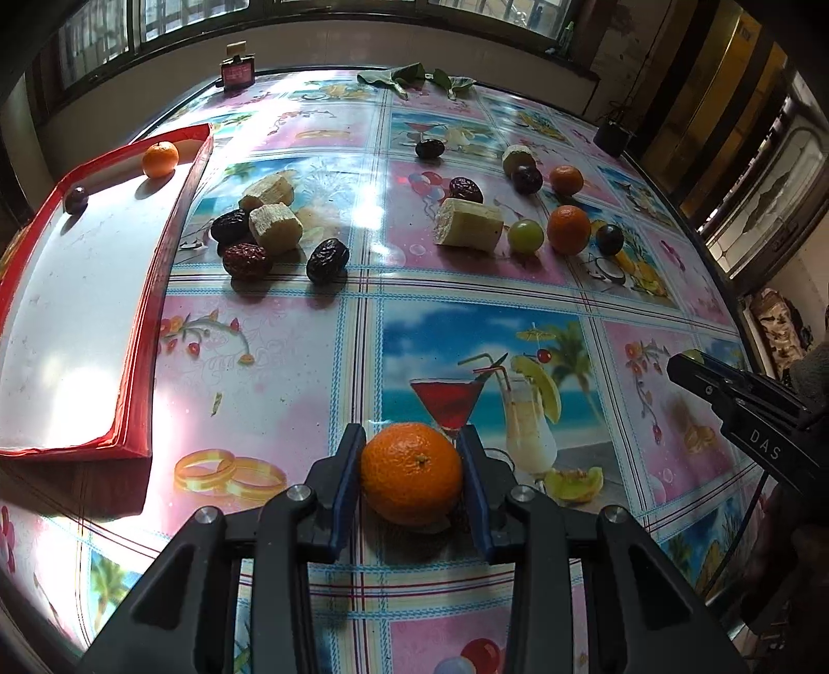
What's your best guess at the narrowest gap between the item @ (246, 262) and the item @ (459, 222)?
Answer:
9.7cm.
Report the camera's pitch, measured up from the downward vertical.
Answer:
32 deg.
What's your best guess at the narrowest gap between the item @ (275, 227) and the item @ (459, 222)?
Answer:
8.0cm.
